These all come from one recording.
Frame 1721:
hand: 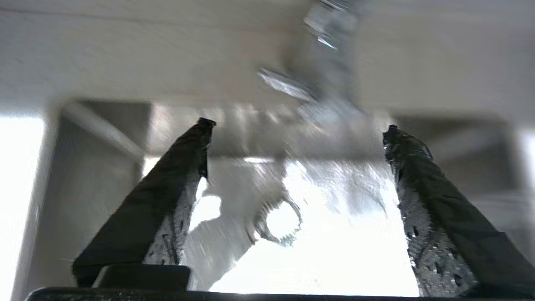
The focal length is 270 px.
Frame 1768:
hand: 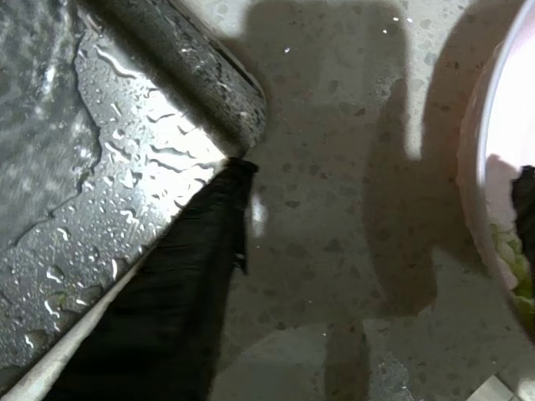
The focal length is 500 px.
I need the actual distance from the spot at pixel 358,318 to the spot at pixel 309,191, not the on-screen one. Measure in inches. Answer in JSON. {"result_in": 1.9}
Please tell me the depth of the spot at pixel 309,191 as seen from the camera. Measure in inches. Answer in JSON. {"result_in": 6.8}
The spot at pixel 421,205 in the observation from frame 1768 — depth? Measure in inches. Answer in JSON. {"result_in": 6.8}
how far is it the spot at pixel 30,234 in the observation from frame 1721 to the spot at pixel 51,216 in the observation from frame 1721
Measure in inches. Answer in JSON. {"result_in": 0.9}
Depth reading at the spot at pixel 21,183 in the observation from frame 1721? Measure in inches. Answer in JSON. {"result_in": 9.5}
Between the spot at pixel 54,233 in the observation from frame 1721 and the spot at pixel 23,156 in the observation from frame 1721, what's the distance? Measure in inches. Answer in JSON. {"result_in": 3.0}
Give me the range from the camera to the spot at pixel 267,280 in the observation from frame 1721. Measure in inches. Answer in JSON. {"result_in": 17.4}
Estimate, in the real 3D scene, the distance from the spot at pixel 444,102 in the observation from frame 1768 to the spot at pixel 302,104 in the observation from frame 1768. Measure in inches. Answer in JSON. {"result_in": 2.0}
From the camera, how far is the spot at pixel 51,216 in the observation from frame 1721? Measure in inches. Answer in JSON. {"result_in": 10.0}
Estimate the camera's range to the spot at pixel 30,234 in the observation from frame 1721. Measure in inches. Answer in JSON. {"result_in": 9.2}
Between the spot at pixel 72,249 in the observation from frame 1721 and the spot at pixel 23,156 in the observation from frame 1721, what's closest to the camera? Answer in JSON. {"result": "spot at pixel 23,156 in the observation from frame 1721"}
